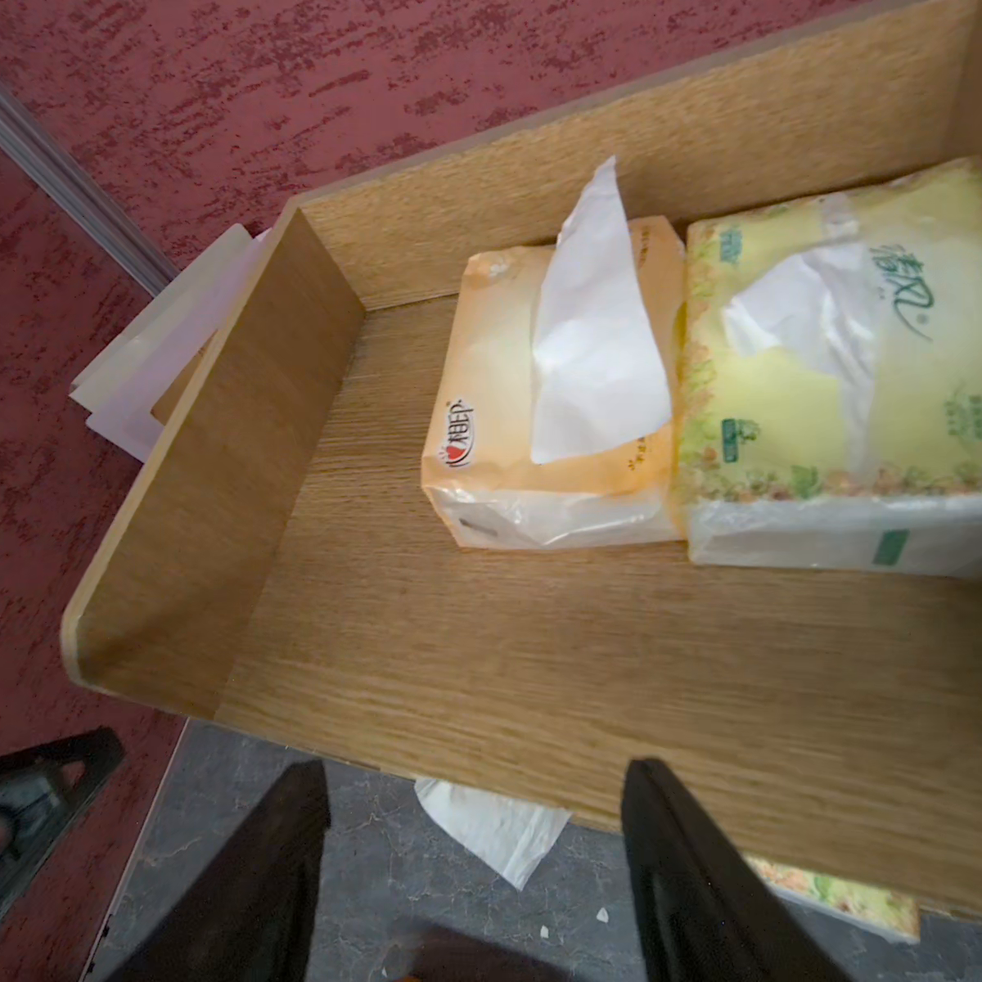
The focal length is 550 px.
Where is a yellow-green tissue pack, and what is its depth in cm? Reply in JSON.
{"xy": [881, 438], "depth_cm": 15.1}
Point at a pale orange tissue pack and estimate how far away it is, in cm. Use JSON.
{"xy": [505, 502], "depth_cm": 20.4}
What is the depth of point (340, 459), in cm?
31.3
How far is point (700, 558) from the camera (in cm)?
19.4
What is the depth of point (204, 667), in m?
0.256
